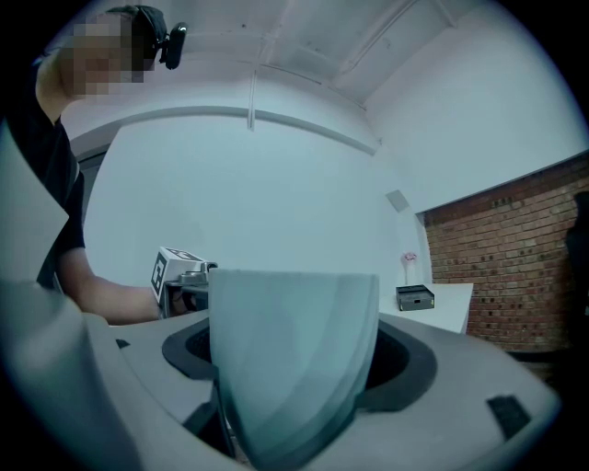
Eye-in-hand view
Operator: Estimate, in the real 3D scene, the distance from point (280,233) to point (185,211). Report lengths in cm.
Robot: A straight line from point (280,233) to point (185,211) would be 49.3cm long.
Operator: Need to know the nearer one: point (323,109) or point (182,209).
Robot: Looking at point (323,109) and point (182,209), what sits nearer the lens is point (182,209).
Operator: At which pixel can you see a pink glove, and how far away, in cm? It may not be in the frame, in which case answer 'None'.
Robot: None
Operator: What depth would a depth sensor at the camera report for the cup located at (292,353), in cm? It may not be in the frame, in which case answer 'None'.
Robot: The cup located at (292,353) has a depth from the camera of 6.2cm.
